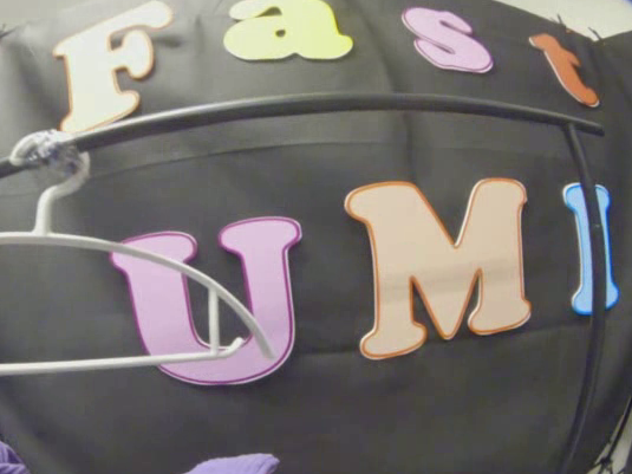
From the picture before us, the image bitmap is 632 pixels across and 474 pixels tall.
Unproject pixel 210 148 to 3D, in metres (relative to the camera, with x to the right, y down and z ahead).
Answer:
(-0.162, -0.171, 0.590)

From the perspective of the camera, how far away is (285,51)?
0.637m

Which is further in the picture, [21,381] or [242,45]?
[242,45]

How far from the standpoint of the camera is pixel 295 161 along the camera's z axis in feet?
1.939

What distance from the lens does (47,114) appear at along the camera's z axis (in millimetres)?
566

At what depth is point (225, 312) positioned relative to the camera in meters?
0.567

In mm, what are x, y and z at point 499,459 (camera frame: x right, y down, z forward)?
(404, 454, 568)

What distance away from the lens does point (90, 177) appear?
0.570 meters

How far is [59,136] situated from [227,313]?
42.3 cm

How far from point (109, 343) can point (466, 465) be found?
0.718 m

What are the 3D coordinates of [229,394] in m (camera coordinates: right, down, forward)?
(-0.133, 0.285, 0.545)

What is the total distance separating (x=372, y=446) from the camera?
55.3cm

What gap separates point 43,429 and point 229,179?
23.74 inches

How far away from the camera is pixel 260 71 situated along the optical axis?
625 mm

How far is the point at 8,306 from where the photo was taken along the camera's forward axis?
480 mm

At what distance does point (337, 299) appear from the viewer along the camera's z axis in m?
0.571

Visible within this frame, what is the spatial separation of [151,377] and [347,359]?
328 mm

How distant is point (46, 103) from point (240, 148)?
1.368 ft

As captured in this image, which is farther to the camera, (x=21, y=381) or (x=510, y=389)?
(x=510, y=389)

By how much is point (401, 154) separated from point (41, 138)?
1.712ft
